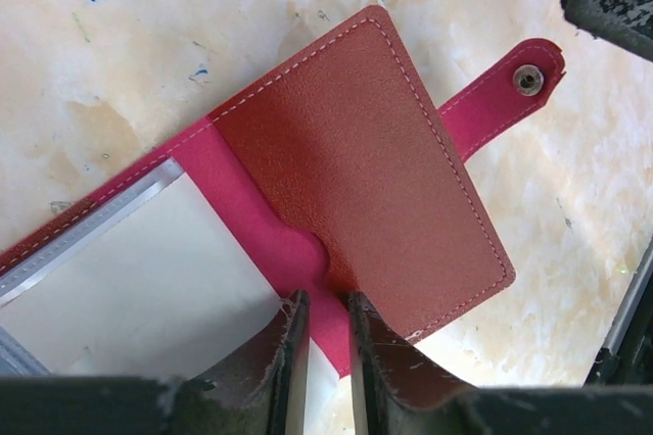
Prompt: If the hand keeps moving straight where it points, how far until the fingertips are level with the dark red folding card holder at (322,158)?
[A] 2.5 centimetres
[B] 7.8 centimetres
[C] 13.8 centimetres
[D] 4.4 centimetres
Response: [A]

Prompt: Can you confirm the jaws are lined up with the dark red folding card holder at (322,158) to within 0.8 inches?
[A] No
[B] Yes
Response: [A]

